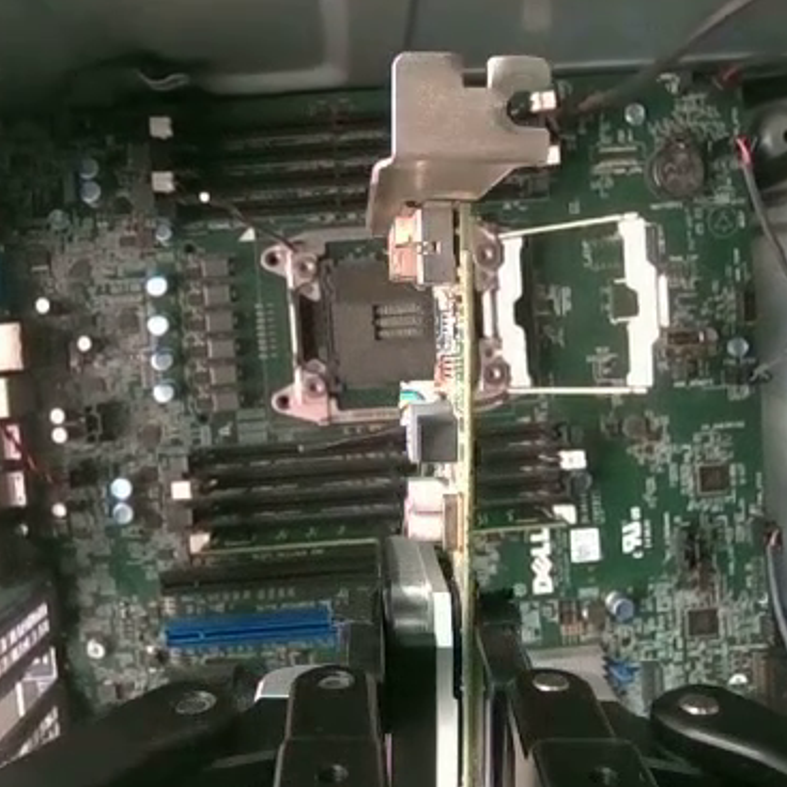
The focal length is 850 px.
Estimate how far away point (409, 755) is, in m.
0.132
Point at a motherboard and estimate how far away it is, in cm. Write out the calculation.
Location: (234, 345)
Edges: (29, 417), (755, 389)
Size in the image = sqrt((755 - 29)^2 + (417 - 389)^2) = 727 px
Actual size ≈ 28.6 cm
Depth = focal length * actual size / size in the image = 850 * 28.6 / 727 = 33.4 cm
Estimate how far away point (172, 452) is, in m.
0.331
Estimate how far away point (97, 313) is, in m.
0.329
